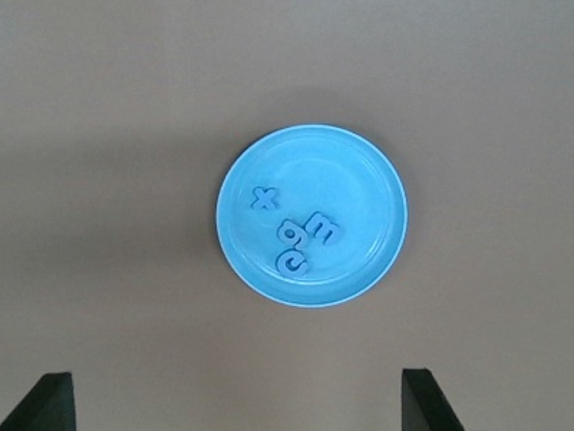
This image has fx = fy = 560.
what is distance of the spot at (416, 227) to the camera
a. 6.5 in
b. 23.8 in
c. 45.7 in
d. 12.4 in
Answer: b. 23.8 in
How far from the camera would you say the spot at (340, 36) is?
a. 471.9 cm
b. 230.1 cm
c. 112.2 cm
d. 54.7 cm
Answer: d. 54.7 cm
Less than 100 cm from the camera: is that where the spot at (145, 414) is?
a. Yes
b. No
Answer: a. Yes
